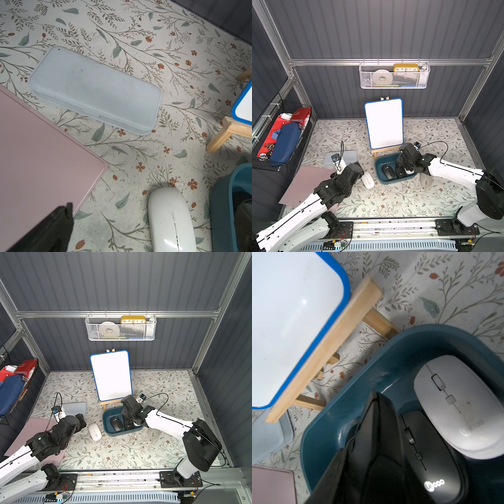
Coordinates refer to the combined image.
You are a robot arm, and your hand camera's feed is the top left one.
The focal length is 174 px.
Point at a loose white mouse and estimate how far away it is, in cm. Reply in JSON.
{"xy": [172, 231], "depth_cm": 22.6}
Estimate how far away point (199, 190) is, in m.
0.292
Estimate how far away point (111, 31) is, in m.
0.383
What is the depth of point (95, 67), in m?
0.296
